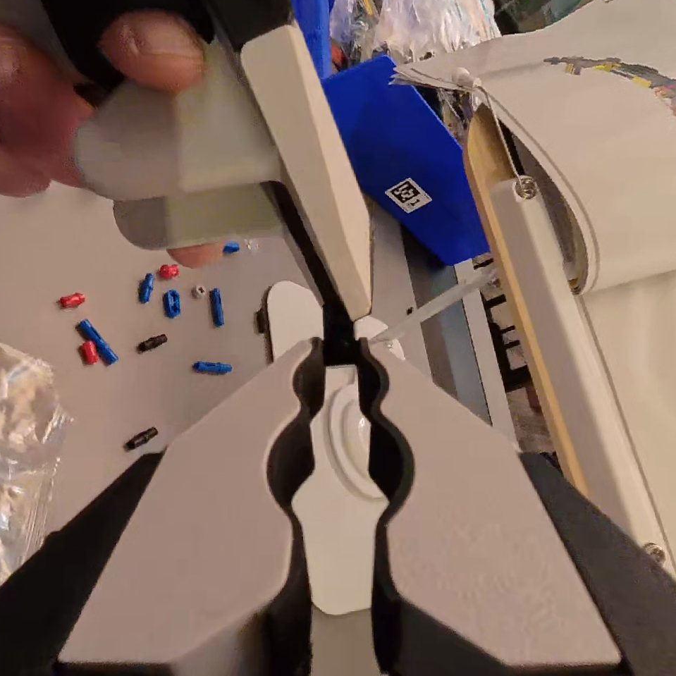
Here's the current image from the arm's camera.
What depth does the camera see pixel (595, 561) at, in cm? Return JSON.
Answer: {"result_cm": 7.3}
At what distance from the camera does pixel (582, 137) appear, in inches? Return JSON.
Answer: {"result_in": 12.0}
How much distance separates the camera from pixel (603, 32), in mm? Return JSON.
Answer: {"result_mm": 389}
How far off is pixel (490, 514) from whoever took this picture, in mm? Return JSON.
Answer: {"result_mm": 80}
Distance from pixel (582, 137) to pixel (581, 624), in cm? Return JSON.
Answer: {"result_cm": 29.1}
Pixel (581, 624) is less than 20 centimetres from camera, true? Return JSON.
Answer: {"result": true}
